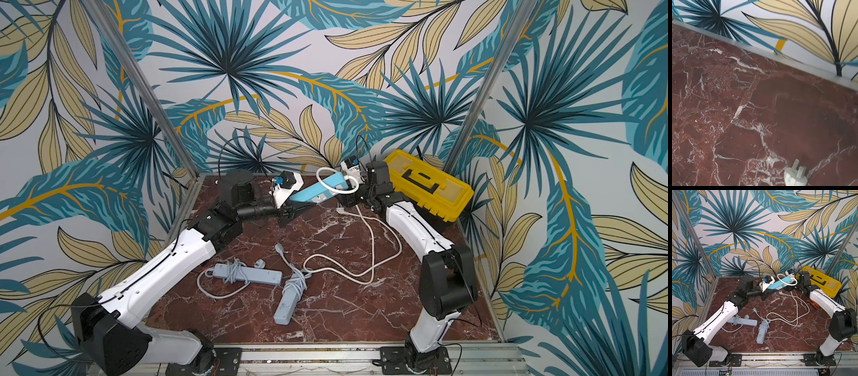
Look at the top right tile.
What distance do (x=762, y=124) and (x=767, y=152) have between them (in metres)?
0.055

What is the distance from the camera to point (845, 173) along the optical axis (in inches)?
11.89

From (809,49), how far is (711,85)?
9.88 inches

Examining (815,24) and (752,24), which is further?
(752,24)

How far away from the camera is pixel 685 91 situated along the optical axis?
421 mm

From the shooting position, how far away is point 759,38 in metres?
0.482

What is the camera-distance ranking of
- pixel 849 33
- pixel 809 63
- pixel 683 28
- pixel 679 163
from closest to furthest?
pixel 679 163
pixel 849 33
pixel 809 63
pixel 683 28

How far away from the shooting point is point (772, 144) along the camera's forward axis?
0.332 metres

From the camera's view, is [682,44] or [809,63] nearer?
[809,63]

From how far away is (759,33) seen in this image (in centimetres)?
47.1

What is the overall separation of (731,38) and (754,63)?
0.154 meters

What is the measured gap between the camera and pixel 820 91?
0.392 metres

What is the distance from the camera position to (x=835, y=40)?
0.382 meters

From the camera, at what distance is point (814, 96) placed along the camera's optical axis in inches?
15.15

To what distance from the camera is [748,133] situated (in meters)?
0.347

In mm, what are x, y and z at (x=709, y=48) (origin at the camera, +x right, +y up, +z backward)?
(-177, 132, -508)

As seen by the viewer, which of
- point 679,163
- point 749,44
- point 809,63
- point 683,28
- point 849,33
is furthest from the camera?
point 683,28

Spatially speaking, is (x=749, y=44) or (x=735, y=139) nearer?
(x=735, y=139)

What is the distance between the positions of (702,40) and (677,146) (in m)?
0.336

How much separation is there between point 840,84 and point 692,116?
33.5 cm

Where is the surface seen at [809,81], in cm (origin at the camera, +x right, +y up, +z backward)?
(9.4, 2.3, -40.8)

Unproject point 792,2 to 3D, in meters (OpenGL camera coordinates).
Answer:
(0.051, 0.170, -0.367)

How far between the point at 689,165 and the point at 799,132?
9.01 inches
